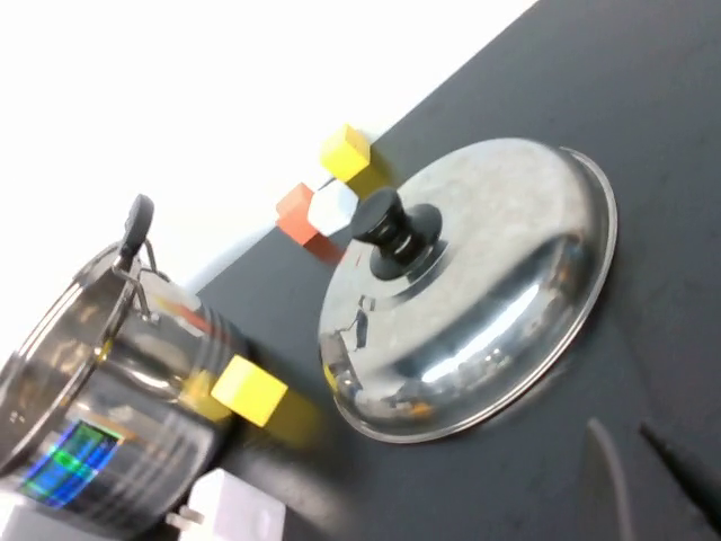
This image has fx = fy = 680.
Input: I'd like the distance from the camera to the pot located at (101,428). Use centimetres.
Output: Maybe 47.9 centimetres.
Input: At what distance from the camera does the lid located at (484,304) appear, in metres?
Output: 0.372 metres from the camera.
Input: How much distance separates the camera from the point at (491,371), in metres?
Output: Approximately 0.368 metres.
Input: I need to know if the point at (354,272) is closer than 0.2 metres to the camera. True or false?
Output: false
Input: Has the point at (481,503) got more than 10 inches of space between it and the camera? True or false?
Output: true
